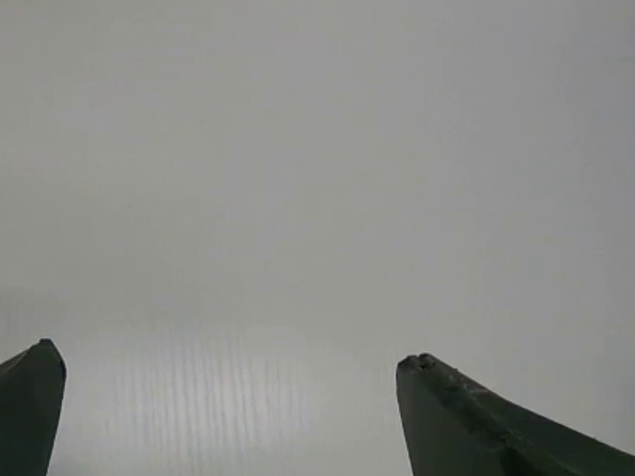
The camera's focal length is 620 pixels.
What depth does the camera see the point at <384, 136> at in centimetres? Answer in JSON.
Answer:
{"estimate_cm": 40.2}
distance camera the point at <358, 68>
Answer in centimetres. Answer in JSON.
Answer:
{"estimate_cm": 41.0}
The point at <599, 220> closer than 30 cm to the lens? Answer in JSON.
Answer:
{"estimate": false}
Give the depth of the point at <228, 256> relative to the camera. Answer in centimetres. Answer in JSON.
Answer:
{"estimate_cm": 29.9}
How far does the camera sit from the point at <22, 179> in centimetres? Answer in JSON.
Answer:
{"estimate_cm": 25.0}
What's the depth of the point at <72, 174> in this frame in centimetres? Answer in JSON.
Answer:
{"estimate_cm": 26.4}
